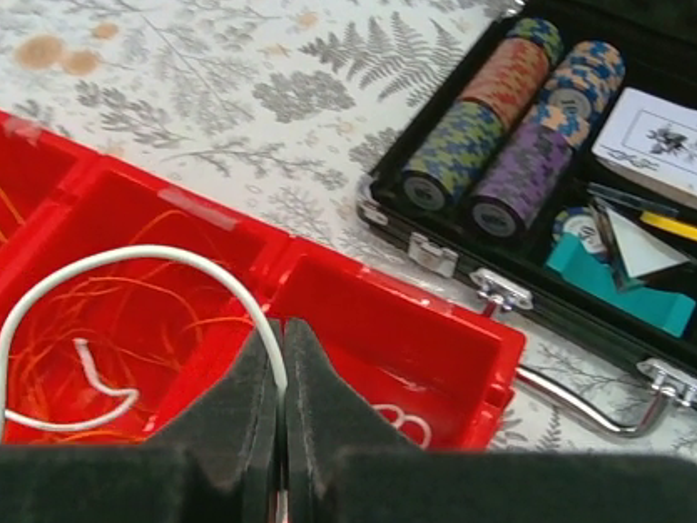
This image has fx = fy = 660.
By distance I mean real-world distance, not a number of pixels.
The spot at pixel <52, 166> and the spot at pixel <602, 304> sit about 31.0 centimetres from each other.
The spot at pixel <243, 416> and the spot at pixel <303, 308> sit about 24.9 centimetres from each other.
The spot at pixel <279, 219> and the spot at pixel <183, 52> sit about 18.1 centimetres from each other.
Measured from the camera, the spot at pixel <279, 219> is 42.5 centimetres away.
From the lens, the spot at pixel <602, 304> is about 35.1 centimetres away.
